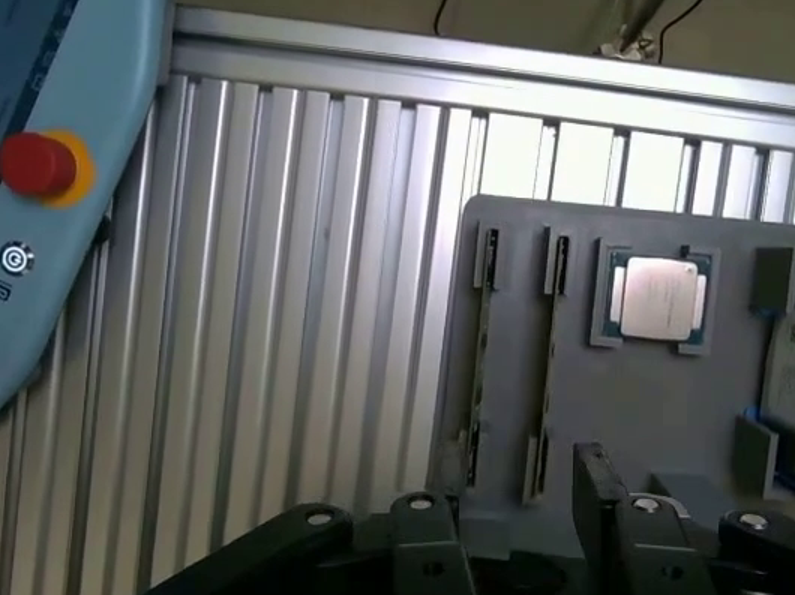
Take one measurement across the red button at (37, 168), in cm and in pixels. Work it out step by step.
True span ≈ 2.8 cm
Edges: (37, 134), (37, 195)
Span in the image = 195 - 134 = 61 px
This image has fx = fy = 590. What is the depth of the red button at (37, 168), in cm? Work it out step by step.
Depth = focal length · true span / span in the image = 590 · 2.8 / 61 = 27.1 cm
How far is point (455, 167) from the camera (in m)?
0.33
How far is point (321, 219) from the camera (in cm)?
33.2
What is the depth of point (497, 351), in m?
0.33
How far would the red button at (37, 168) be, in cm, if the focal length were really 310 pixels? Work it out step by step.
Depth = focal length · true span / span in the image = 310 · 2.8 / 61 = 14.2 cm
